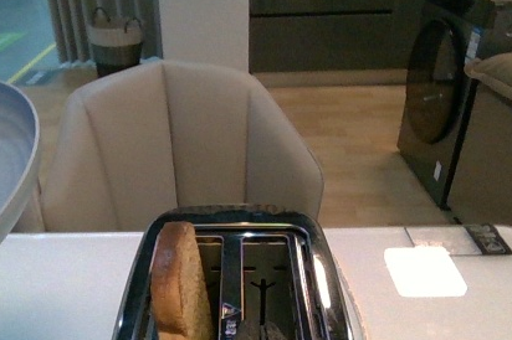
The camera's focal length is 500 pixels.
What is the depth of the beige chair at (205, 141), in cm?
88.1
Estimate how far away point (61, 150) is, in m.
0.834
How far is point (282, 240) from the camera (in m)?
0.404
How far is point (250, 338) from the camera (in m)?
0.091
